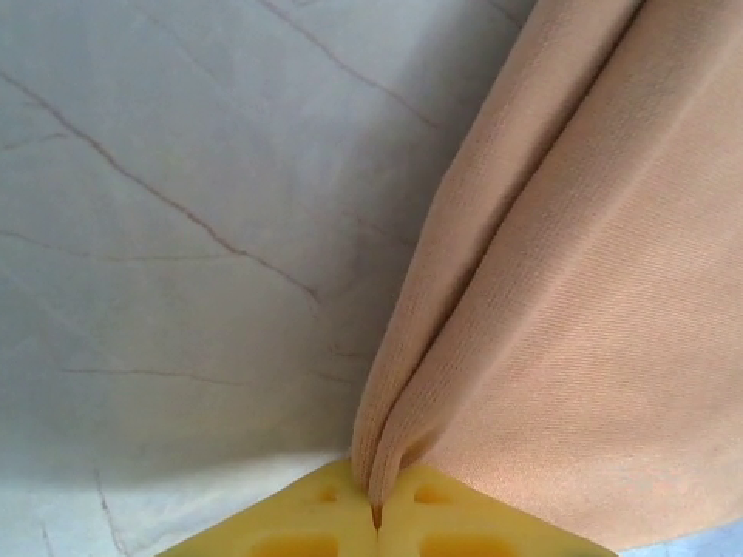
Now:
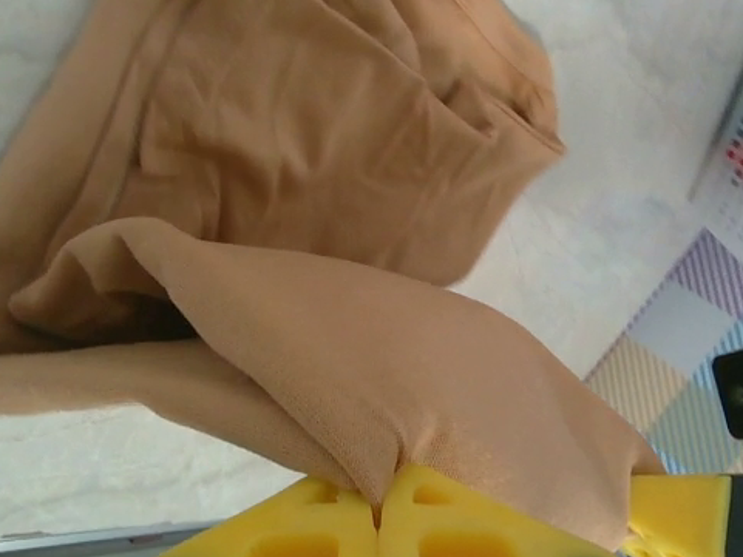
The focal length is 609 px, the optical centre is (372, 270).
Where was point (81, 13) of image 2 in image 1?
hidden
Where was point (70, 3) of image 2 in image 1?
hidden
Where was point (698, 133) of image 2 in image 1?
out of view
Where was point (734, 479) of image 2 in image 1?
moved
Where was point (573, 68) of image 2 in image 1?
out of view
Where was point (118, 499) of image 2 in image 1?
out of view
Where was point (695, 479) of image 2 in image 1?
moved
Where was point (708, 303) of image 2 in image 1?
out of view
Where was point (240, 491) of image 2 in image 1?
out of view
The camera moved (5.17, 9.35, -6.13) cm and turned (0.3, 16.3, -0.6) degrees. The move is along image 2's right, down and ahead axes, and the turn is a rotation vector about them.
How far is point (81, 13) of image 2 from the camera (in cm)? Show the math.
In image 1: hidden, so can't triangulate
Depth ~ 16.0 cm
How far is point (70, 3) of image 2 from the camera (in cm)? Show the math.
In image 1: hidden, so can't triangulate
Depth ~ 15.7 cm
